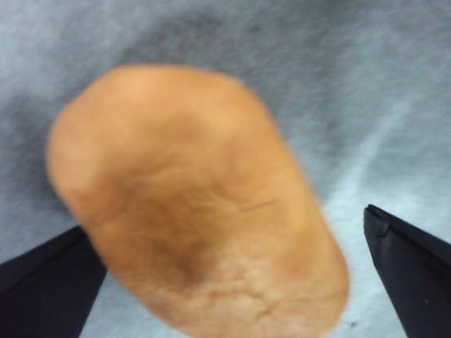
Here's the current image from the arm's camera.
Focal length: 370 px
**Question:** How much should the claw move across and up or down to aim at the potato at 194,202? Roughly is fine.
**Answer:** Left: 0.01 meters; up: 0.02 meters.

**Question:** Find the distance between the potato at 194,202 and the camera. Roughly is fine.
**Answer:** 0.10 meters.

